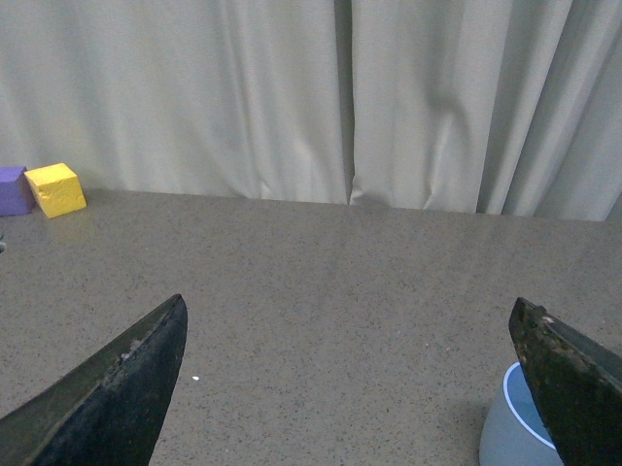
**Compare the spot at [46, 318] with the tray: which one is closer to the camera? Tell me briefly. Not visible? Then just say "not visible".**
not visible

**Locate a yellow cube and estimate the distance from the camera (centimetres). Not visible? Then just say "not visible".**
[55, 188], 60.6 cm

